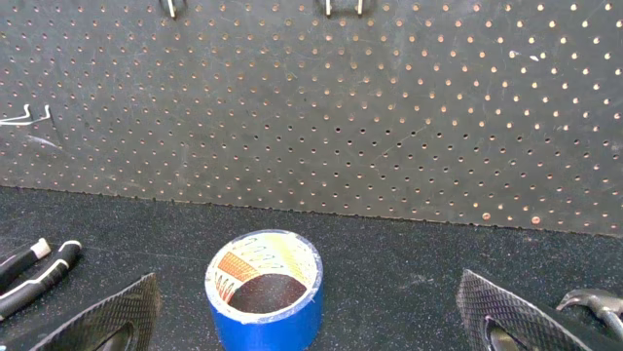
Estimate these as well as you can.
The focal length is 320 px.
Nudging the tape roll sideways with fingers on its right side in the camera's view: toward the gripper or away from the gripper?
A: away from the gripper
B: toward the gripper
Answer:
A
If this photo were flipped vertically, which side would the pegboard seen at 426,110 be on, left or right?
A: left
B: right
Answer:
B
